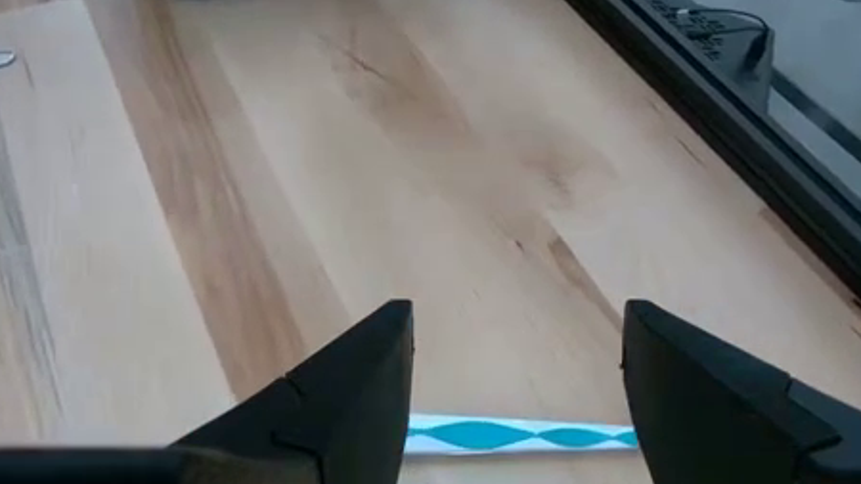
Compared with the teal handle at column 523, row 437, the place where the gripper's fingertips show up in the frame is higher.
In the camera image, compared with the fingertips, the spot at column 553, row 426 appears lower.
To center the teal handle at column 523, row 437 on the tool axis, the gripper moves 7mm to the right and 72mm down.
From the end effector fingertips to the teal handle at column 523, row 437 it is 91mm.
